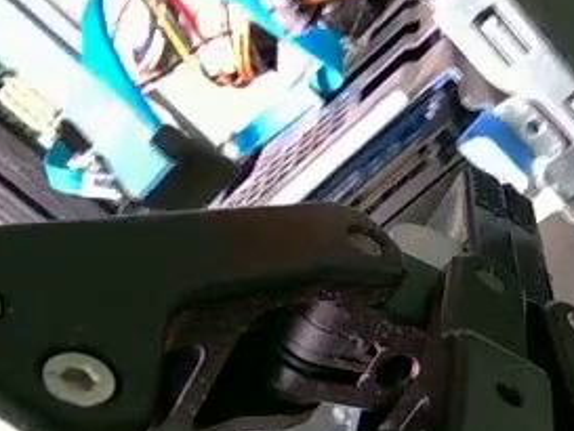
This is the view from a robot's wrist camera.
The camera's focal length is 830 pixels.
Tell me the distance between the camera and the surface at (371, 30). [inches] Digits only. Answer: 10.7
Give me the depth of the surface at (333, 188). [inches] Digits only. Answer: 7.6
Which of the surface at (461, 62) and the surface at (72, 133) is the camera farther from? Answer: surface at (72, 133)
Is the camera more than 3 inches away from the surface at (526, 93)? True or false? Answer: true
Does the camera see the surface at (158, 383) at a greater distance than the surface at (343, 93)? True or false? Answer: false
